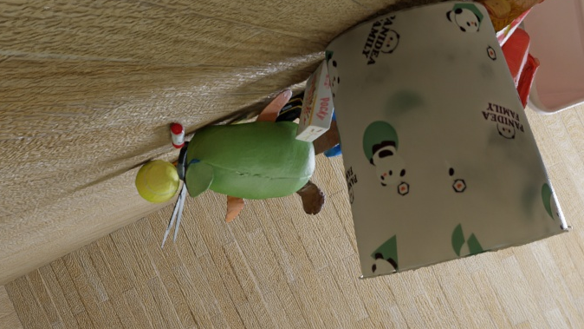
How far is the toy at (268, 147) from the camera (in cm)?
113.2
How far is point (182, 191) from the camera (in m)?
1.173
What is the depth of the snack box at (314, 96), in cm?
103.3
